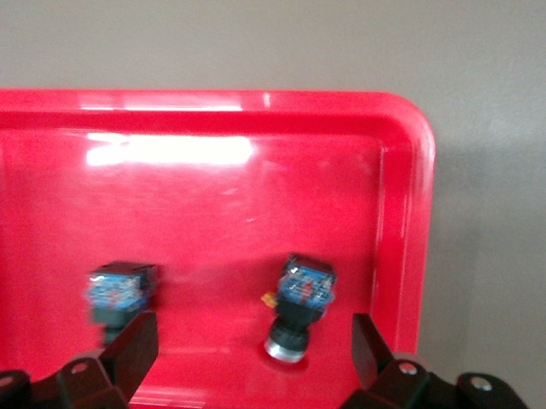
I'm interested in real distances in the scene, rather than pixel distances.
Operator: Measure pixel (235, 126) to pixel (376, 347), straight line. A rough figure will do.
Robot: Approximately 16 centimeters
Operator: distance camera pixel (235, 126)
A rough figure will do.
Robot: Approximately 22 centimeters
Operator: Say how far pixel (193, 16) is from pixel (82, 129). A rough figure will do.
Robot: Approximately 11 centimeters
